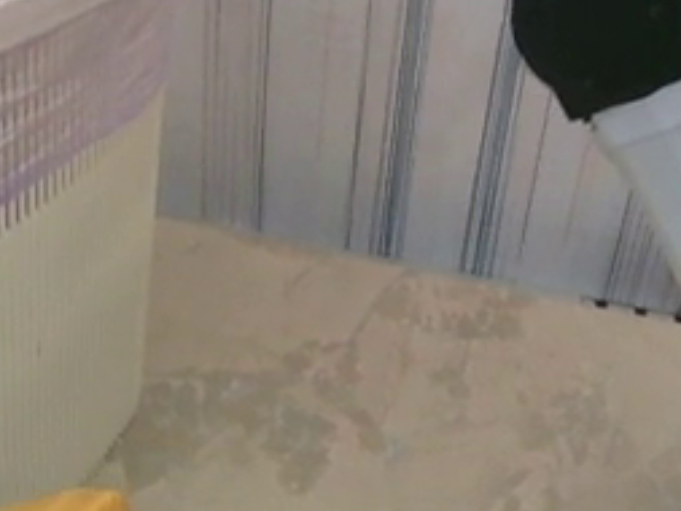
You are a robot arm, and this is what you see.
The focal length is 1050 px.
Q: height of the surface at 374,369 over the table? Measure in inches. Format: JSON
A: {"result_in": 0.0}
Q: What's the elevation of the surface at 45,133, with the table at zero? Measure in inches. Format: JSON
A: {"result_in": 9.5}
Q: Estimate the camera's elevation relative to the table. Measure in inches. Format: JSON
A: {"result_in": 18.1}
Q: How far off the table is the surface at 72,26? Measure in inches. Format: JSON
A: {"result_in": 11.1}
